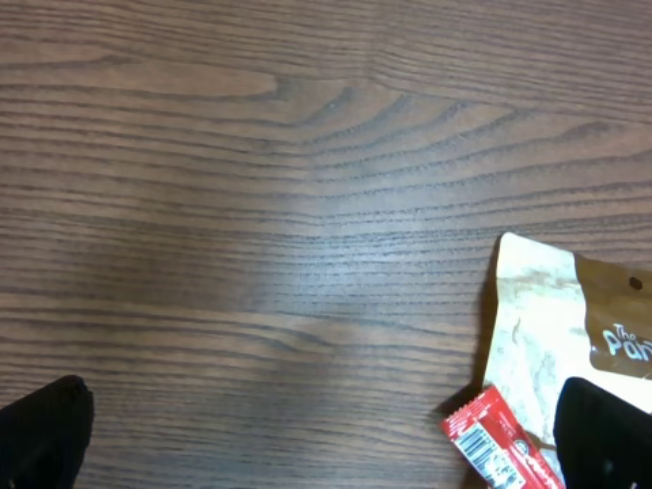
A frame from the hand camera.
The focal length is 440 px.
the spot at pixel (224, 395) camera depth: 21.5 cm
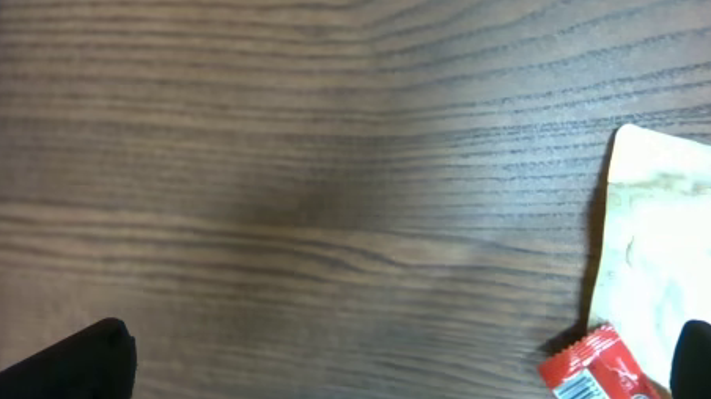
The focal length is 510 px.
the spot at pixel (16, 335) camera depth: 25.1 cm
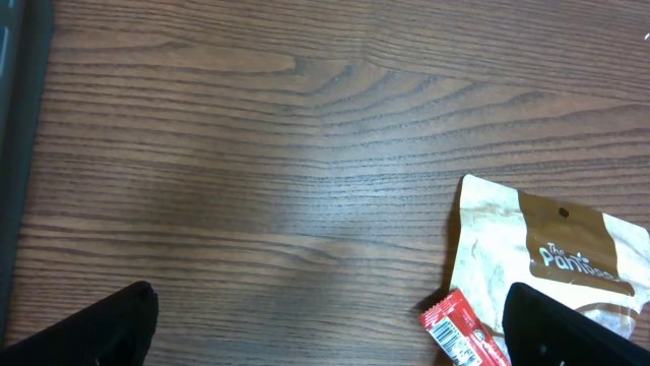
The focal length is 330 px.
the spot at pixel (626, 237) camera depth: 24.0 cm
